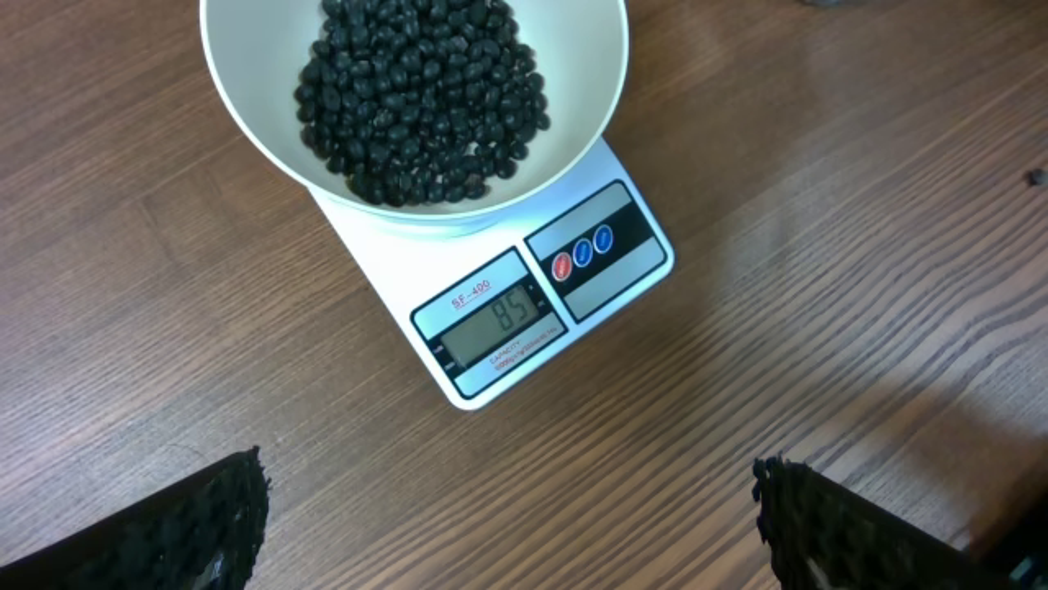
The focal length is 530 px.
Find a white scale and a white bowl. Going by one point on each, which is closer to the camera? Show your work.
White scale: pixel (496, 294), depth ≈ 28.3 cm
White bowl: pixel (259, 31), depth ≈ 23.0 cm
Depths: 23.0 < 28.3
Answer: white bowl
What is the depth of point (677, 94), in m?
0.338
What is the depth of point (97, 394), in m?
0.266
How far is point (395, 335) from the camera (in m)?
0.293
